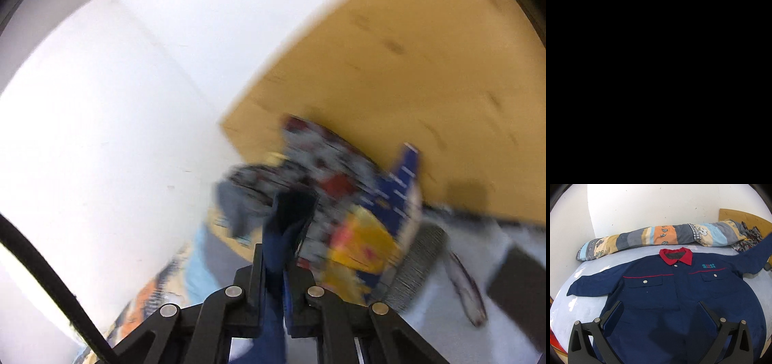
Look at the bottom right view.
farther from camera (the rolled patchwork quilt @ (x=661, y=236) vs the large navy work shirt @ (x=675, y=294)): The rolled patchwork quilt
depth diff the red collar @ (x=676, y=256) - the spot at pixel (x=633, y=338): 27.5 cm
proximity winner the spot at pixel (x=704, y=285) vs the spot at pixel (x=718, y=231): The spot at pixel (x=704, y=285)
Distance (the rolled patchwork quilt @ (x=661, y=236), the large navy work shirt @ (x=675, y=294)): 47.1 cm
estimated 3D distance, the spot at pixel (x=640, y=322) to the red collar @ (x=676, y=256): 36.0 cm
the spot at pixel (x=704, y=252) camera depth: 48.3 cm
